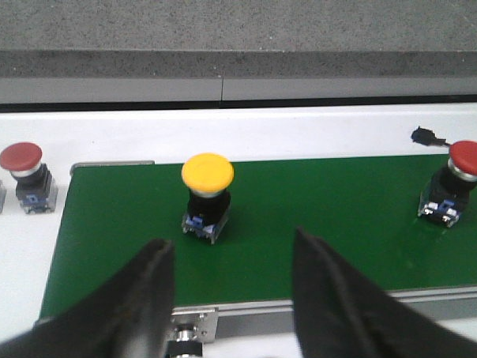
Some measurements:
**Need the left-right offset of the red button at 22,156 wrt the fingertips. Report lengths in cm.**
left 19.5

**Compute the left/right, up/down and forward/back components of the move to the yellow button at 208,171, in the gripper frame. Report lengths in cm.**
left 1.5, down 3.0, forward 17.8

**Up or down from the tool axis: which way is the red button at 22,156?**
down

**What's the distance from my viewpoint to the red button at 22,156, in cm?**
37.1

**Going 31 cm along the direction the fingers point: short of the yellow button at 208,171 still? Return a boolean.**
False

